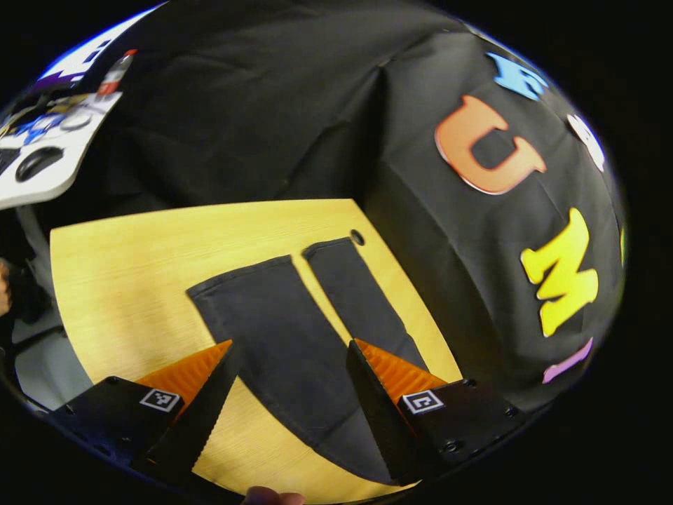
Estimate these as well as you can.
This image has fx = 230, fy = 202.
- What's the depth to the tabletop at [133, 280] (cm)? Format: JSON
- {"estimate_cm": 17.3}
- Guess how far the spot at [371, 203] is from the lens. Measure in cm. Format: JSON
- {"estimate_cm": 75.8}
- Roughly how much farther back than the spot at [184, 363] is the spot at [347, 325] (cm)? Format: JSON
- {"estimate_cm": 30.8}
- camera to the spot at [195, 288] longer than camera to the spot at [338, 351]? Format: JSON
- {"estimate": false}
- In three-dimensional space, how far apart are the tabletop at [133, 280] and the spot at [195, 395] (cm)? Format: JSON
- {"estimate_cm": 20.3}
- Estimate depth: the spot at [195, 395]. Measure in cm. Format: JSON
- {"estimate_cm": 6.3}
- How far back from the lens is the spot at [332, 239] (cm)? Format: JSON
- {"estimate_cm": 52.7}
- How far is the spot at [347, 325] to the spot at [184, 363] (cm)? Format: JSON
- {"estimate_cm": 33.6}
